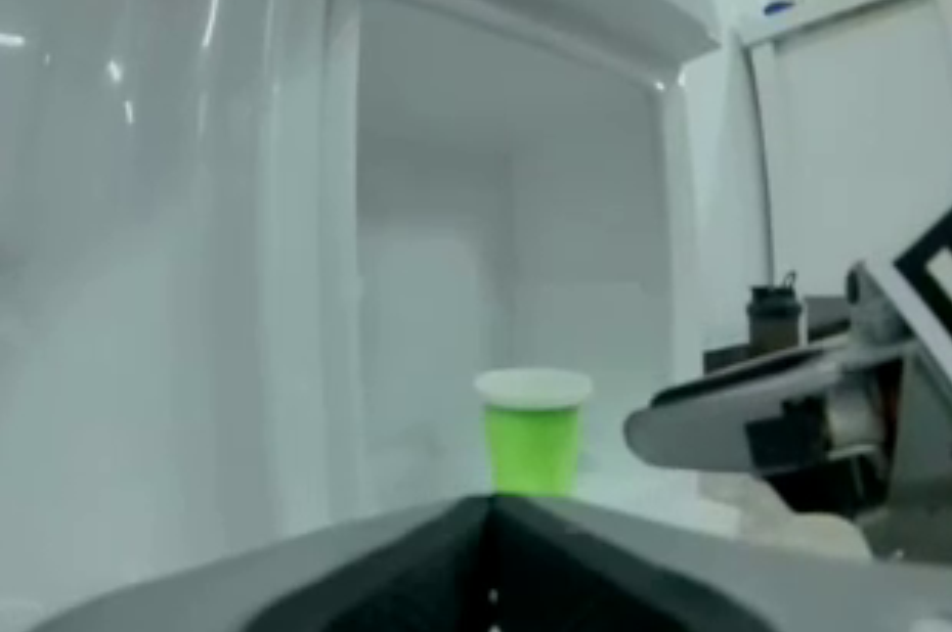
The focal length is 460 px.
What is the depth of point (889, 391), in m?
0.122
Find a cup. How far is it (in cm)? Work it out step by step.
Position in the image: (535, 431)
Edges: (486, 432), (581, 432)
Size in pixels = 581 − 486 = 95 px
Real size ≈ 5.6 cm
Depth = focal length × real size ÷ size in pixels = 460 × 5.6 ÷ 95 = 27.1 cm
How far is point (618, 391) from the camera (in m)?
0.340
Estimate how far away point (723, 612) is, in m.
0.054
